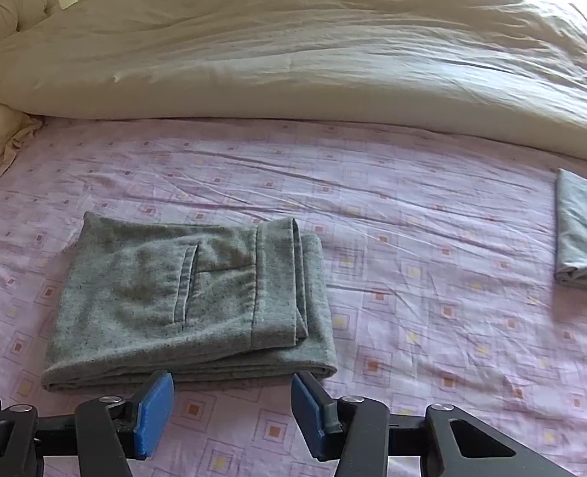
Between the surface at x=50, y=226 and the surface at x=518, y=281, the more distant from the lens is the surface at x=50, y=226.
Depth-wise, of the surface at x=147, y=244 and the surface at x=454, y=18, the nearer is the surface at x=147, y=244.
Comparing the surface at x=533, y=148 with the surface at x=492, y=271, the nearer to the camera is the surface at x=492, y=271.
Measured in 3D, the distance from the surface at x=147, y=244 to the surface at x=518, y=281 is 0.462 m.
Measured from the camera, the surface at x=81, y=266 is 0.457 m away.
